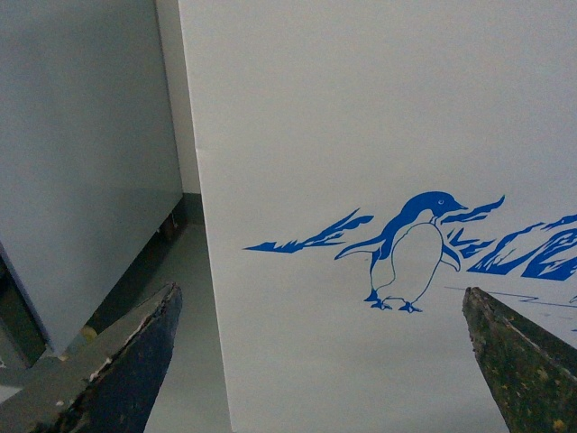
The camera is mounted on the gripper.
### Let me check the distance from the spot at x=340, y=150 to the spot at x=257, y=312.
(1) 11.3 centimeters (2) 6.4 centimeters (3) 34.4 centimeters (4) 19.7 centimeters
(4) 19.7 centimeters

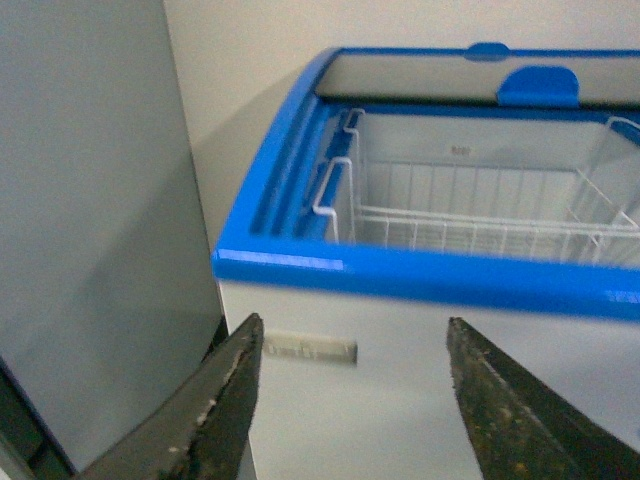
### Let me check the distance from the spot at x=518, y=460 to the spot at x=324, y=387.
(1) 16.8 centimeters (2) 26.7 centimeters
(2) 26.7 centimeters

